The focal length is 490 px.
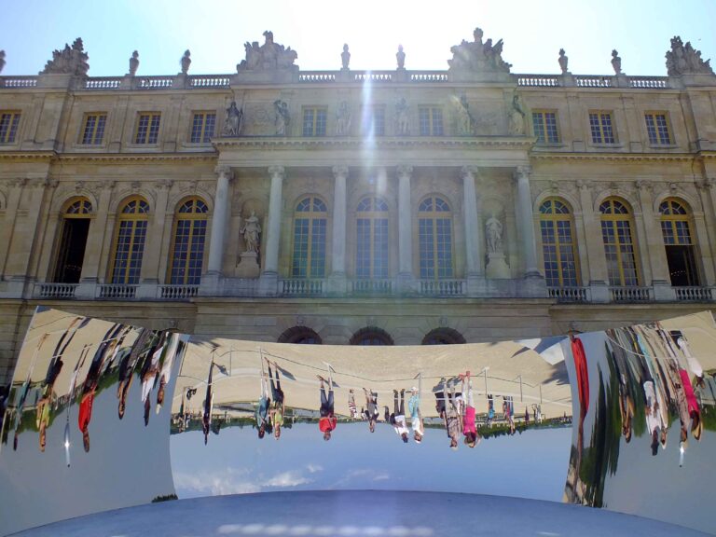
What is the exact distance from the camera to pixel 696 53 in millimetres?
29062

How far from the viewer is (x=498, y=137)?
979 inches

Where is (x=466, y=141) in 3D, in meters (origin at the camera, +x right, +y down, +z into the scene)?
(5.56, -6.52, 24.98)

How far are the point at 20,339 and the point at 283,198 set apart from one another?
1499 cm

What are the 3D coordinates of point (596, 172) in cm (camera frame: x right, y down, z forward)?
(1292, -523, 2645)

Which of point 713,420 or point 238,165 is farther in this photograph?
point 238,165

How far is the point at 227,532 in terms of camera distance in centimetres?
786

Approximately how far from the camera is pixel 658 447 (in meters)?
8.48

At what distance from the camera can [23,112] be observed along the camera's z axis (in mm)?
28734

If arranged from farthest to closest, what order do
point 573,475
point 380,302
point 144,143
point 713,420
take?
point 144,143 → point 380,302 → point 573,475 → point 713,420

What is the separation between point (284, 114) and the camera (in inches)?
1033

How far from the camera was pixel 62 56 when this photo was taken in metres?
30.0

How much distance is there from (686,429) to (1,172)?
3304 centimetres

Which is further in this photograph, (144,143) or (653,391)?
(144,143)

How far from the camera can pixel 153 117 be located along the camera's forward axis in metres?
28.9

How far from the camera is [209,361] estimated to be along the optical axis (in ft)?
35.3

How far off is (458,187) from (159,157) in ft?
54.2

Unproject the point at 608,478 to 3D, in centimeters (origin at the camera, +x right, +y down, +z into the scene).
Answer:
(462, 388, 900)

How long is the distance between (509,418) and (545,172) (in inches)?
761

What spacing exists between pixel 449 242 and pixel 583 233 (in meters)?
7.09

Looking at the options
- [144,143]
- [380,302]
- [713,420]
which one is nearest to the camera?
[713,420]

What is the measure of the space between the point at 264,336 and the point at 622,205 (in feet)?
66.1
